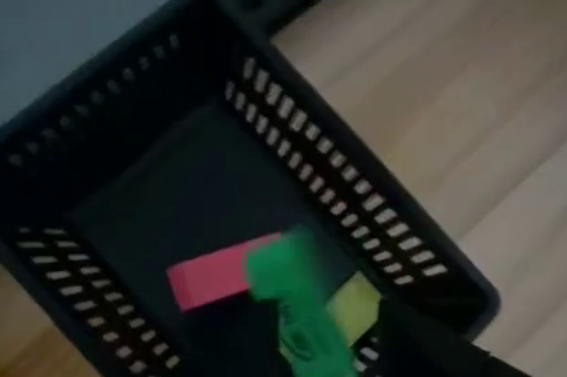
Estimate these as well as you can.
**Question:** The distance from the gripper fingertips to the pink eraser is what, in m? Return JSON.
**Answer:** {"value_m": 0.083}

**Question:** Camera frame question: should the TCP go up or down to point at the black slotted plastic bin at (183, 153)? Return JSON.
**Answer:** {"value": "up"}

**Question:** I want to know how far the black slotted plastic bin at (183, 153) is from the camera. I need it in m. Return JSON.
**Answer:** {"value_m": 0.189}

